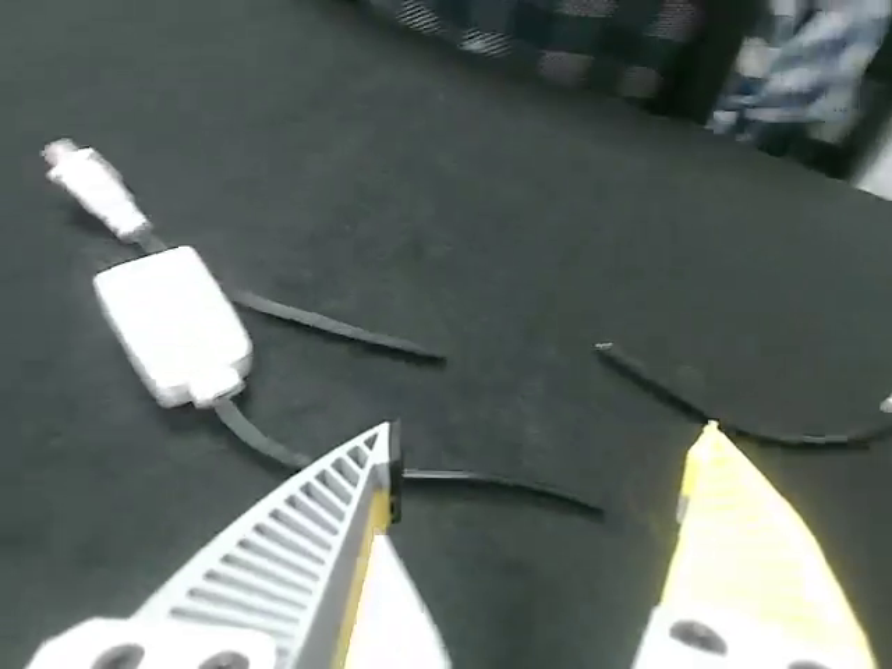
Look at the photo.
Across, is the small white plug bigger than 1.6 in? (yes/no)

no

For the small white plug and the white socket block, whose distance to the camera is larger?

The small white plug is the more distant one.

